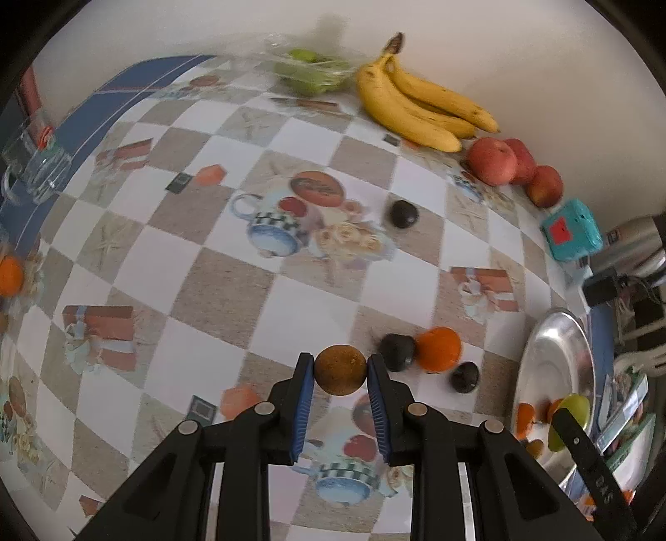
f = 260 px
**Question:** Compute the depth of the dark plum at (398,352) in camera coordinates. Use a full sentence.
**Answer:** The scene depth at the dark plum at (398,352) is 170 millimetres.

**Question:** the spot at pixel (361,92) or the small brown fruit at (340,369) nearer to camera
Use a full sentence.
**Answer:** Between the small brown fruit at (340,369) and the spot at pixel (361,92), the nearer to the camera turns out to be the small brown fruit at (340,369).

**Question:** Judging by depth only, is the steel tray at (550,358) nearer to the viewer than the checkered counter at (217,291)?
**Answer:** No.

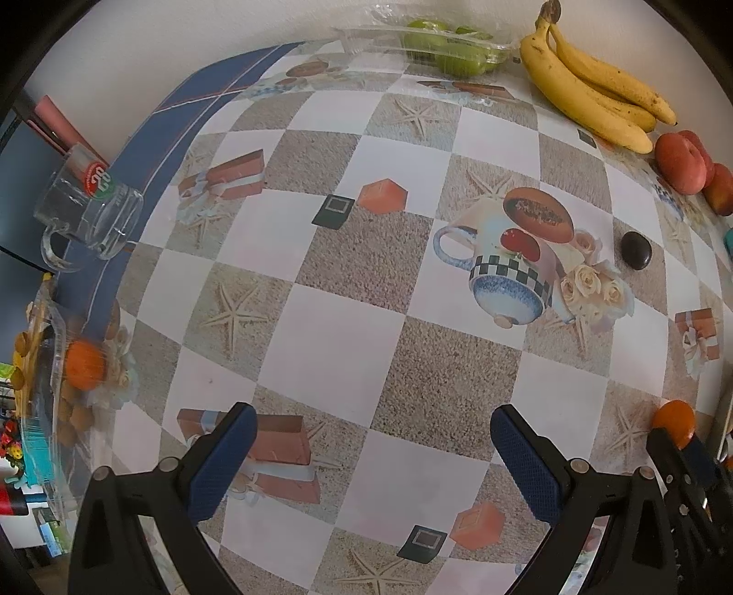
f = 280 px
**Question:** Compute the depth of the spot at pixel (151,430) in camera coordinates. Use a full sentence.
**Answer:** The scene depth at the spot at pixel (151,430) is 146 millimetres.

**Question:** the spot at pixel (420,443) or the spot at pixel (189,164) nearer to camera
Use a full sentence.
**Answer:** Between the spot at pixel (189,164) and the spot at pixel (420,443), the nearer to the camera turns out to be the spot at pixel (420,443).

**Question:** Judging by depth only, is the spot at pixel (491,375) nearer to the viewer than the spot at pixel (425,91)?
**Answer:** Yes.

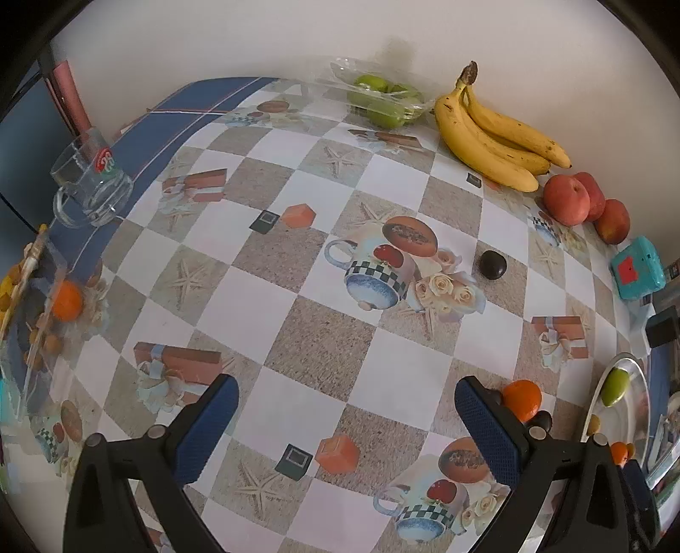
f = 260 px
**Question:** Compute the depth of the spot at pixel (279,399) in camera coordinates. Use a full sentence.
**Answer:** The scene depth at the spot at pixel (279,399) is 173 millimetres.

**Question:** the spot at pixel (361,327) or the spot at pixel (493,136) nearer to camera
Use a full sentence.
**Answer:** Between the spot at pixel (493,136) and the spot at pixel (361,327), the nearer to the camera turns out to be the spot at pixel (361,327).

**Question:** Judging by depth only, is the spot at pixel (260,123) nearer to the viewer than the spot at pixel (488,395)?
**Answer:** No.

